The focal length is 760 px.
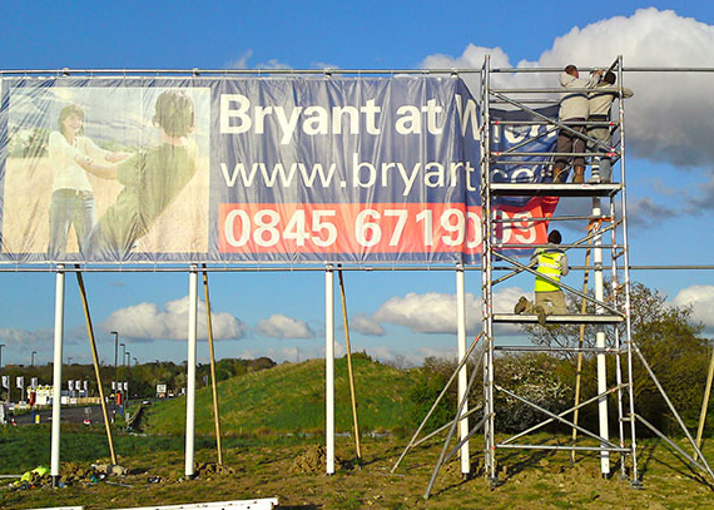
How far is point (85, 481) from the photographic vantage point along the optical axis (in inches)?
496

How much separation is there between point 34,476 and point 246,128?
22.1 feet

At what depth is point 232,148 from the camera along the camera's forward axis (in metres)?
13.0

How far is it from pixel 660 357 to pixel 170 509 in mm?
15350

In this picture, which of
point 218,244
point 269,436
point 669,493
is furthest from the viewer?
point 269,436

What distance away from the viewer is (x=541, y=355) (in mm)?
23627

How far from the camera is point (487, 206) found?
12.0 m

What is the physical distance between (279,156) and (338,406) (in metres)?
21.1

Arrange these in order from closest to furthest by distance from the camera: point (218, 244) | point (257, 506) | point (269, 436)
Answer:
point (257, 506)
point (218, 244)
point (269, 436)

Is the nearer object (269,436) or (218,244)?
(218,244)

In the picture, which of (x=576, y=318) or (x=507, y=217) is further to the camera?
(x=507, y=217)

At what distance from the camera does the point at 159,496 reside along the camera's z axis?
1120 cm

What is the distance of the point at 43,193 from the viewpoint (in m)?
13.0

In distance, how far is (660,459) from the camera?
13582 mm

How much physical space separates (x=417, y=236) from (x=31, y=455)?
15.2 meters

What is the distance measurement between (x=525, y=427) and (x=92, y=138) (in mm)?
13525

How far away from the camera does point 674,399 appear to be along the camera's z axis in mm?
19042

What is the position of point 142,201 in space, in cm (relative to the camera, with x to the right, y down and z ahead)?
(-362, -91, 1293)

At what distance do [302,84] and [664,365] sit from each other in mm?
12683

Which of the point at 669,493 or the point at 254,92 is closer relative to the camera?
the point at 669,493

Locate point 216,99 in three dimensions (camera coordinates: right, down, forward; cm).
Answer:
(-241, -267, 1310)

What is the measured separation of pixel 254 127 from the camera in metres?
13.0

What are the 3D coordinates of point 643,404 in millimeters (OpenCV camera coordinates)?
(7182, 3738, 18761)
